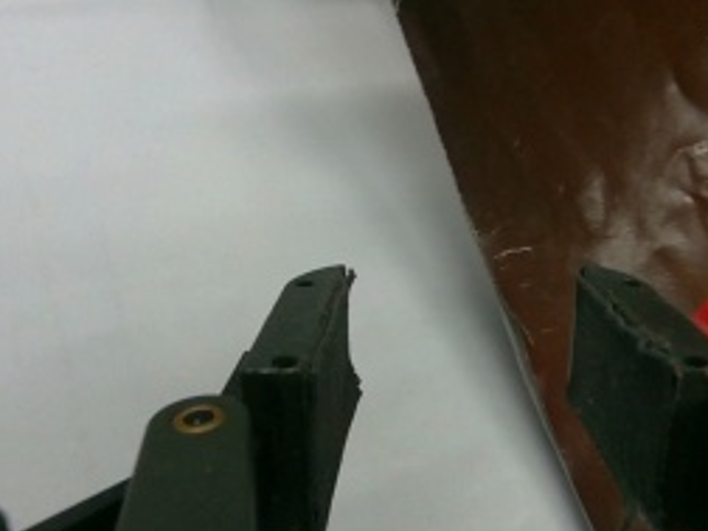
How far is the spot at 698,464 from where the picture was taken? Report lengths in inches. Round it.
Approx. 3 inches
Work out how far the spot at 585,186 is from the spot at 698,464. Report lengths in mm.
Approx. 118 millimetres
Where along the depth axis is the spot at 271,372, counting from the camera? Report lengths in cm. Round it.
Approx. 7 centimetres
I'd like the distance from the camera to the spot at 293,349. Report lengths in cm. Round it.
Approx. 8 centimetres
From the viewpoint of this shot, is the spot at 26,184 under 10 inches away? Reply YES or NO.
YES
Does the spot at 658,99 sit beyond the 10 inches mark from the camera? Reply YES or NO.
NO
